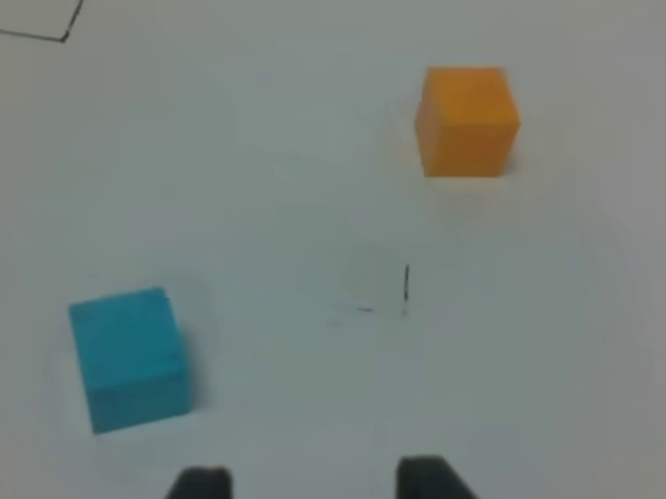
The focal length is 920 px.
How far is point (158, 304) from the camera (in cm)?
37.7
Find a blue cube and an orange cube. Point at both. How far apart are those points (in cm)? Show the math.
Blue cube: pixel (131, 356), depth ≈ 36.1 cm
Orange cube: pixel (467, 120), depth ≈ 45.0 cm
Offset in the image plane ≈ 18.5 cm
Depth offset = 45.0 - 36.1 = 8.9 cm
Straight-line distance = √(offset in the image plane² + depth offset²) = √(18.5² + 8.9²) = 20.5 cm
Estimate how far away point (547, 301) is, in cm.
43.8
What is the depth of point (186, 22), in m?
0.55
